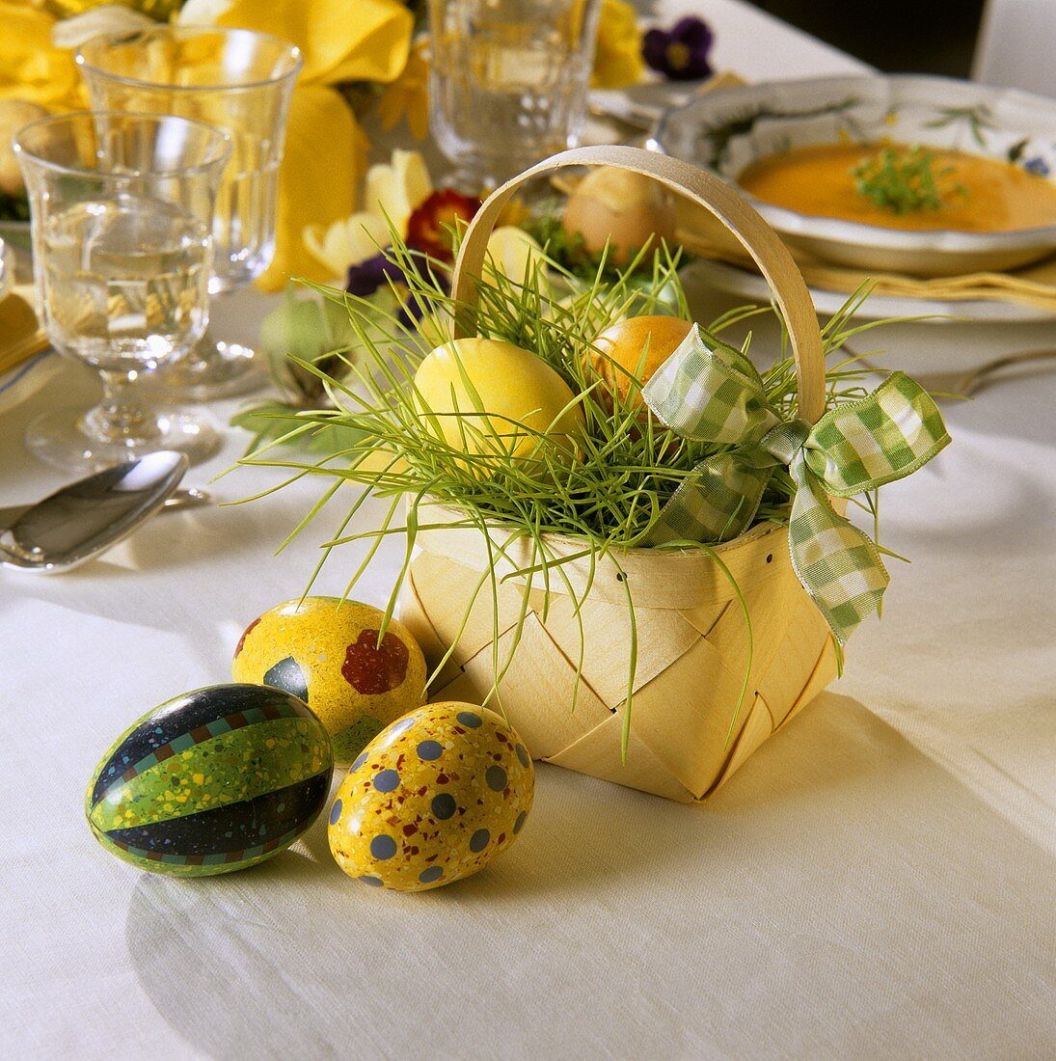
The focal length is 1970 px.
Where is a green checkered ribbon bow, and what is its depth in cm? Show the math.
Pixel: (808, 458)
Edge pixels: (644, 386), (886, 571)
Size in the image = sqrt((886 - 644)^2 + (571 - 386)^2) = 305 px
Physical size ≈ 7.1 cm
Depth = focal length * physical size / size in the image = 1970 * 7.1 / 305 = 45.9 cm
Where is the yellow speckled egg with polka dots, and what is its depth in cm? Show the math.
Pixel: (431, 798)
Edge pixels: (339, 866), (518, 736)
Size in the image = sqrt((518 - 339)^2 + (866 - 736)^2) = 221 px
Physical size ≈ 5.0 cm
Depth = focal length * physical size / size in the image = 1970 * 5.0 / 221 = 44.6 cm
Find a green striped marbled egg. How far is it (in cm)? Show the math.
Pixel: (212, 782)
Edge pixels: (92, 825), (329, 740)
Size in the image = sqrt((329 - 92)^2 + (825 - 740)^2) = 252 px
Physical size ≈ 5.7 cm
Depth = focal length * physical size / size in the image = 1970 * 5.7 / 252 = 44.6 cm
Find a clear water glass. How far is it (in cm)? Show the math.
Pixel: (255, 134)
Edge pixels: (188, 25), (255, 382)
Size in the image = sqrt((255 - 188)^2 + (382 - 25)^2) = 363 px
Physical size ≈ 13.2 cm
Depth = focal length * physical size / size in the image = 1970 * 13.2 / 363 = 71.6 cm
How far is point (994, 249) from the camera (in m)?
0.720
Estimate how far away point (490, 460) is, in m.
0.482
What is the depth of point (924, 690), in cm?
54.6
